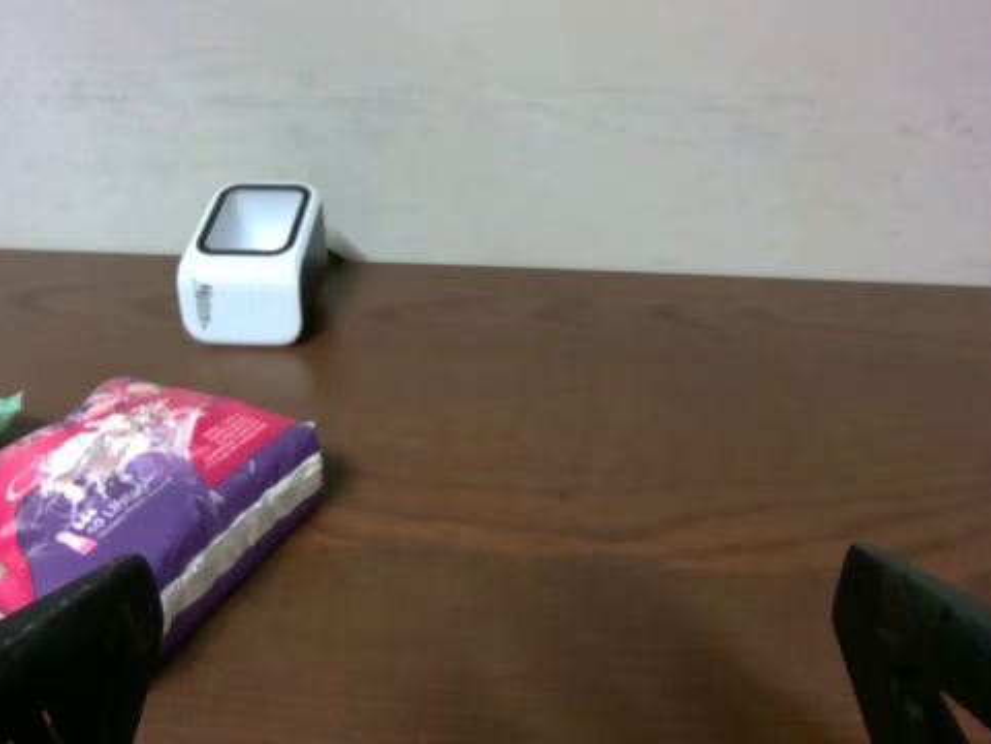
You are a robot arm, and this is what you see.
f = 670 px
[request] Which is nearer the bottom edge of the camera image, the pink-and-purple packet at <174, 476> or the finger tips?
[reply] The finger tips
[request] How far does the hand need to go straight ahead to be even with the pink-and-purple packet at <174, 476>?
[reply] About 15.8 centimeters
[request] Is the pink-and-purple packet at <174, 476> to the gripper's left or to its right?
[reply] Left
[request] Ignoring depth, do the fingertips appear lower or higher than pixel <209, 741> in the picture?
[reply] Higher
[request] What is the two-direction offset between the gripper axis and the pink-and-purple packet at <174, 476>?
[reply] 12.9 centimeters left, 8.2 centimeters down
